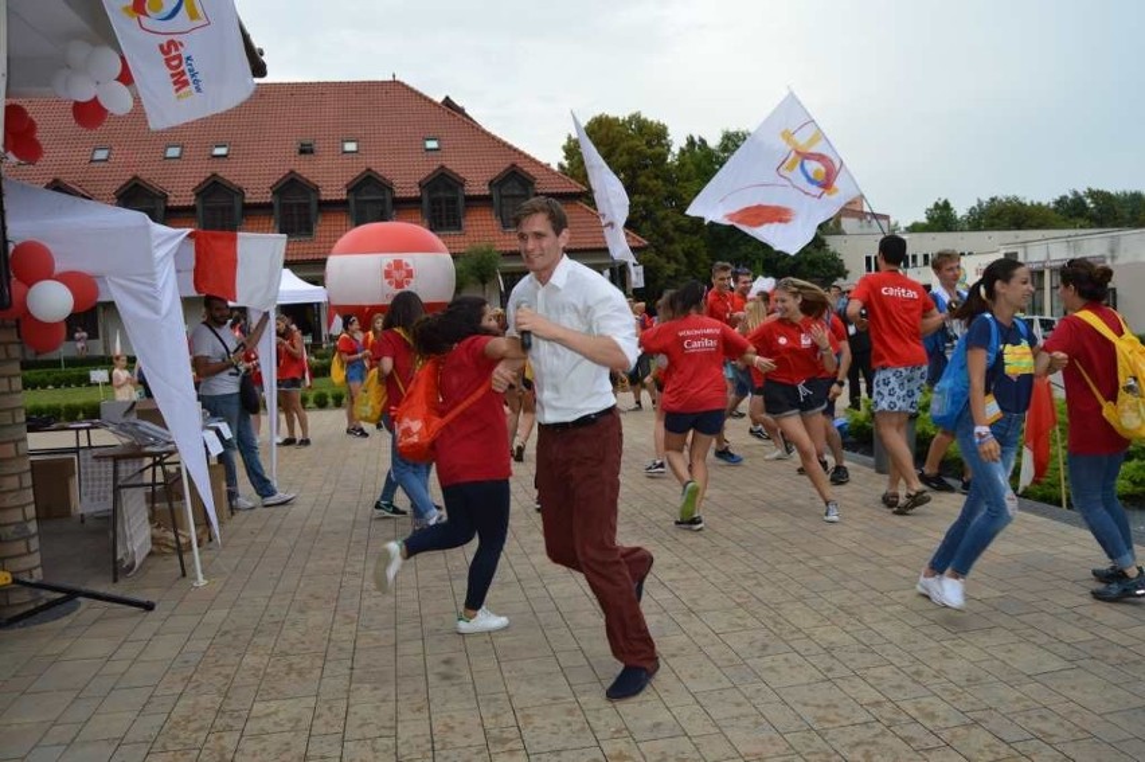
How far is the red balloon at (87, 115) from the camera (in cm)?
681.2
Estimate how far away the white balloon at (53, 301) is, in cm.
540.6
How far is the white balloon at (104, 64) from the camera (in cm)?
644.5
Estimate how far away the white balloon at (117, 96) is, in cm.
664.8
